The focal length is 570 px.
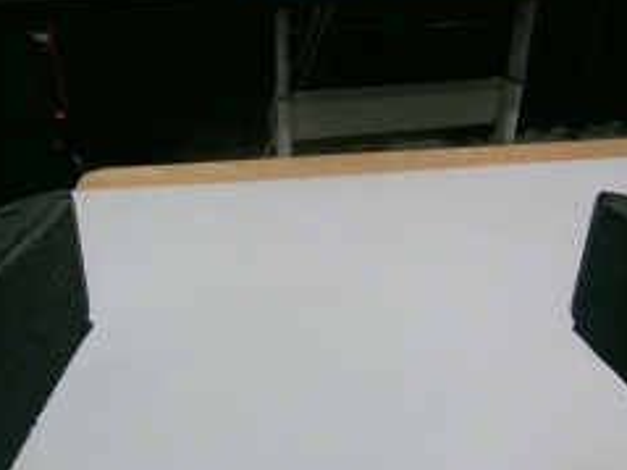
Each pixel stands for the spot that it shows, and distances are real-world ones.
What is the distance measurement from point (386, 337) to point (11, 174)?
138.4 centimetres

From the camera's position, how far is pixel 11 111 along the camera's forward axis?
4.420 feet

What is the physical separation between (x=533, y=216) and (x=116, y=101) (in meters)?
1.81

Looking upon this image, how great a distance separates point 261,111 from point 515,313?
1.89 meters

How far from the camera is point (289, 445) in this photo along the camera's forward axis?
239 mm

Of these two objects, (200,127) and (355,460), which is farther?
(200,127)

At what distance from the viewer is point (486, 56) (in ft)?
7.75

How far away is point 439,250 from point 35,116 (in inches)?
50.65

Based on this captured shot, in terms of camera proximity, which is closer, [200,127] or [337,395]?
[337,395]

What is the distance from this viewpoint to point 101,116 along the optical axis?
198.5cm

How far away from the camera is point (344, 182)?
0.49 meters

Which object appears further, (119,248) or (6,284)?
(119,248)

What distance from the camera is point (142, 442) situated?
0.783ft

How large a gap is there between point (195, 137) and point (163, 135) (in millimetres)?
113

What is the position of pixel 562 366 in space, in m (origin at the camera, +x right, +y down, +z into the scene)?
(0.122, 0.065, 0.284)

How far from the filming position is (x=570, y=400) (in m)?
0.26

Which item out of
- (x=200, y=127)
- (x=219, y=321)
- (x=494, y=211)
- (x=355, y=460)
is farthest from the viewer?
(x=200, y=127)

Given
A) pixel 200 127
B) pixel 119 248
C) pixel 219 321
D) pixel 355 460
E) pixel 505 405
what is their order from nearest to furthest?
pixel 355 460 → pixel 505 405 → pixel 219 321 → pixel 119 248 → pixel 200 127

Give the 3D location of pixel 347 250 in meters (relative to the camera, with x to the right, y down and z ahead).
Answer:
(0.022, 0.011, 0.384)

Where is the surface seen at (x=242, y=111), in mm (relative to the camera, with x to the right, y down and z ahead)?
(-257, -443, 2049)

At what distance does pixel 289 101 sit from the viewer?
70.73 inches

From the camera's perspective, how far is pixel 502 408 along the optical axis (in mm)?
259

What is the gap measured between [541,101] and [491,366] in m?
2.65
